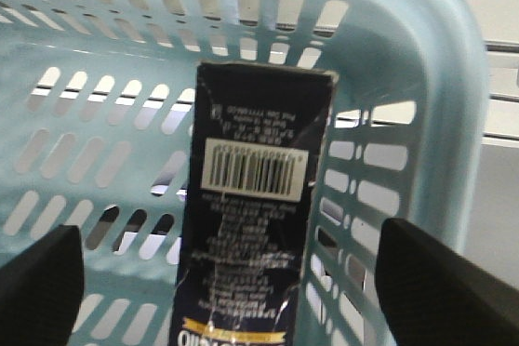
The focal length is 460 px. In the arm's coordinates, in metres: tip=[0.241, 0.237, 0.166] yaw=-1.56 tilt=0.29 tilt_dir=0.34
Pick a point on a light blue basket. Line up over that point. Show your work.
Light blue basket: at (48, 23)
Going straight down, the gripper lands at: (232, 236)
Gap right in the picture ~ -0.117 m
Gap up in the picture ~ 0.080 m
Picture right, in the arm's axes = (cos(yaw), sin(yaw)) = (cos(-1.56), sin(-1.56)) = (0.011, -1.000)
Picture up, in the arm's axes = (-sin(yaw), cos(yaw)) = (1.000, 0.011)
Move = gap right * picture right + gap up * picture up = -0.117 * (0.011, -1.000) + 0.080 * (1.000, 0.011) = (0.079, 0.118) m
Goal = tip + move = (0.241, 0.237) + (0.079, 0.118) = (0.320, 0.355) m
Length of the move = sqrt(0.079**2 + 0.118**2) = 0.142 m
Already lined up (within 0.02 m)? 0.142 >= 0.02, so no
